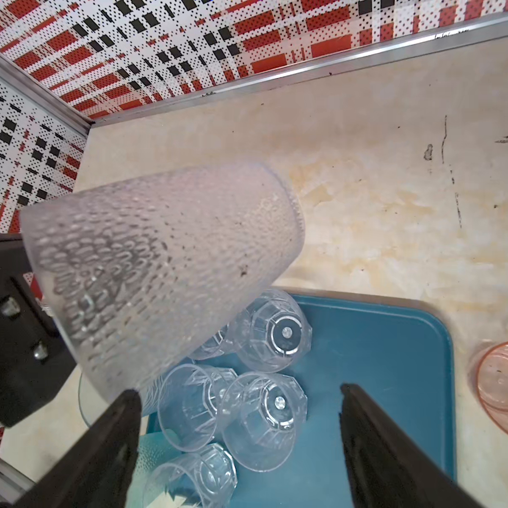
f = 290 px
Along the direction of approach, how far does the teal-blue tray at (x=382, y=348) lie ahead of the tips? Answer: approx. 19.3 centimetres
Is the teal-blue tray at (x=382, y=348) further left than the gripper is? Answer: no
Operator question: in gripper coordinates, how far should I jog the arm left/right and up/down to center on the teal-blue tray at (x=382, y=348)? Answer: 17.1 centimetres to the right, then 16.0 centimetres down
